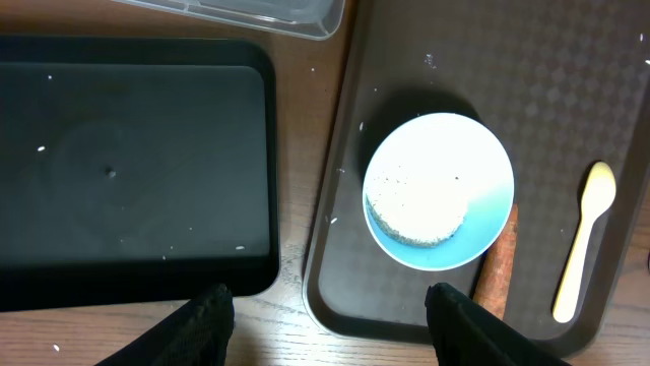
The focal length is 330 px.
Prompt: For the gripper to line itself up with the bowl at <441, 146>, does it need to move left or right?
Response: Right

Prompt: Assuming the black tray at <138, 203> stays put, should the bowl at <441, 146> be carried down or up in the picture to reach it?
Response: Down

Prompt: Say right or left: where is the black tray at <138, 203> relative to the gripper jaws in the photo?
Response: Left

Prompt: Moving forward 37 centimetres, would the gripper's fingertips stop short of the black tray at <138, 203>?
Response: No

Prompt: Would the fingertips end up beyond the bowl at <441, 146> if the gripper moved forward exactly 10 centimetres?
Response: No

